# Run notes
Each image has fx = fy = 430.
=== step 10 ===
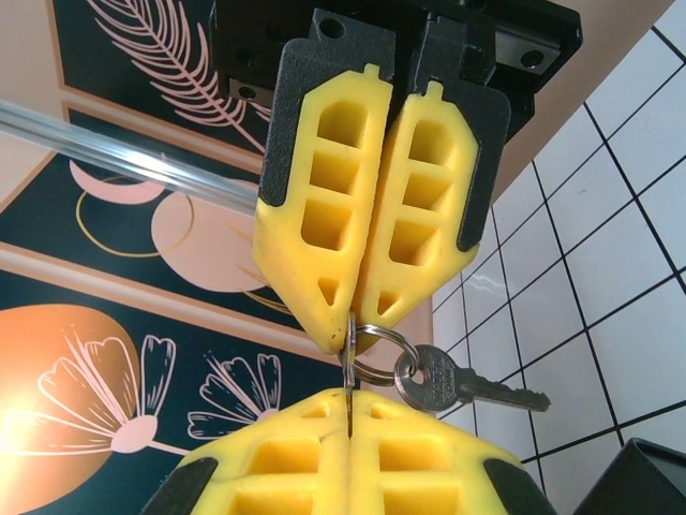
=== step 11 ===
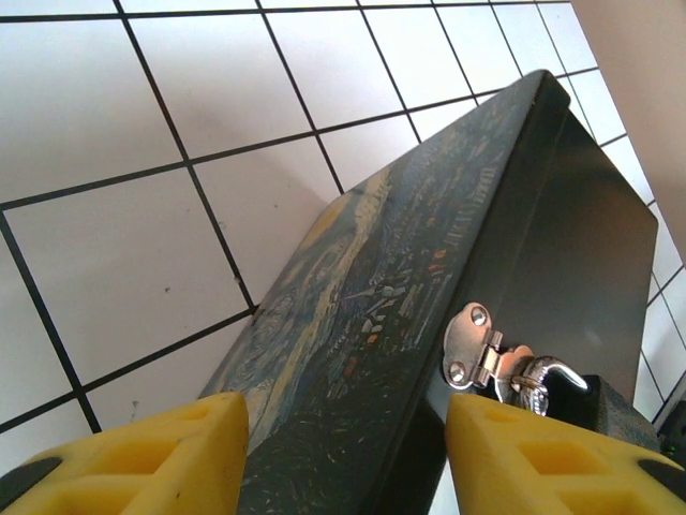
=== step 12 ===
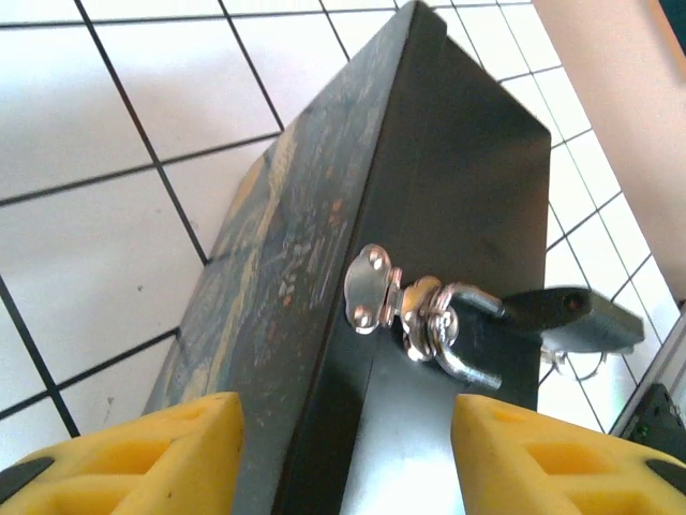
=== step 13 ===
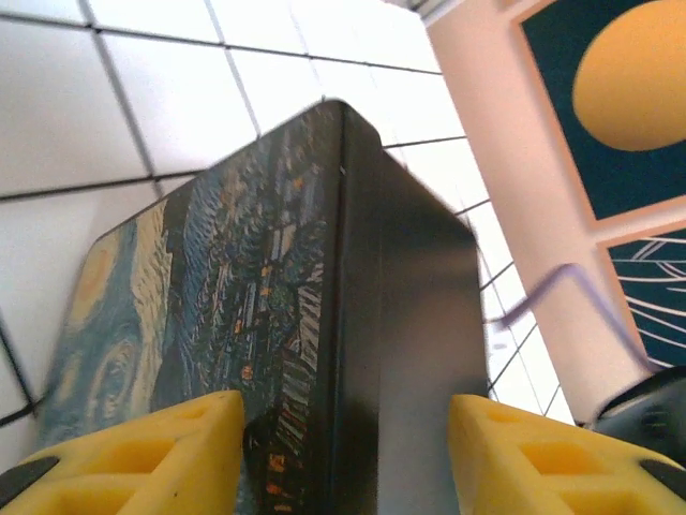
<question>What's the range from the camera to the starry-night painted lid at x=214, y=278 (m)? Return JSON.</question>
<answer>{"result_m": 0.127}</answer>
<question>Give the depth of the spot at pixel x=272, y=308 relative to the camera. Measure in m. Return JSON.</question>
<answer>{"result_m": 0.102}</answer>
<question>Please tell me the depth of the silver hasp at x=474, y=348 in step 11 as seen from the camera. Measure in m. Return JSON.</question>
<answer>{"result_m": 0.114}</answer>
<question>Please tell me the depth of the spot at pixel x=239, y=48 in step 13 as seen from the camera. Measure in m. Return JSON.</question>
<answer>{"result_m": 0.346}</answer>
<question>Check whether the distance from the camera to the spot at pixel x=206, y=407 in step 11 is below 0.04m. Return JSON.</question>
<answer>{"result": false}</answer>
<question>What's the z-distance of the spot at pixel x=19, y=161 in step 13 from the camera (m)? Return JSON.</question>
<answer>{"result_m": 0.215}</answer>
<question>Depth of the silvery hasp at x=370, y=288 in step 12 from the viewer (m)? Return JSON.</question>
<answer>{"result_m": 0.107}</answer>
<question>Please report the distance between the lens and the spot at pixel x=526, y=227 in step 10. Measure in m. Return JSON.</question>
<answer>{"result_m": 0.582}</answer>
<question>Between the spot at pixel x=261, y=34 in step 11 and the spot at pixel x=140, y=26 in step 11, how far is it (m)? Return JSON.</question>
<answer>{"result_m": 0.083}</answer>
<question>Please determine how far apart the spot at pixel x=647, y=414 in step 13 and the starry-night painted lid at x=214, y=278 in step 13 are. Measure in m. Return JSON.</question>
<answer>{"result_m": 0.176}</answer>
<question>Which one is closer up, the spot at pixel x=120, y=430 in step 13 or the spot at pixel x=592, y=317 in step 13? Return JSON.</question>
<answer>{"result": "spot at pixel x=120, y=430 in step 13"}</answer>
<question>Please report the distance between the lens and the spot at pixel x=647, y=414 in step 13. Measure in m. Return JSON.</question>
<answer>{"result_m": 0.169}</answer>
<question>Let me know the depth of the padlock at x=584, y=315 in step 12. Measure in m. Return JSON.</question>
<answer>{"result_m": 0.111}</answer>
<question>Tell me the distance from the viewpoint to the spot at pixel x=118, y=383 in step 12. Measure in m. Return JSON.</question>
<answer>{"result_m": 0.228}</answer>
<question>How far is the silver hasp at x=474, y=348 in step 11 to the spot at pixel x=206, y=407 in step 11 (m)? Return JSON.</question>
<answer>{"result_m": 0.070}</answer>
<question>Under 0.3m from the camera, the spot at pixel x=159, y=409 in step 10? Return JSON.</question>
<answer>{"result": false}</answer>
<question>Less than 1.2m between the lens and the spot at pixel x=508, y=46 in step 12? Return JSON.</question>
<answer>{"result": true}</answer>
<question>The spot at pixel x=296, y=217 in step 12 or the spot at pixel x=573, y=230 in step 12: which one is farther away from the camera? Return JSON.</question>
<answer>{"result": "spot at pixel x=573, y=230 in step 12"}</answer>
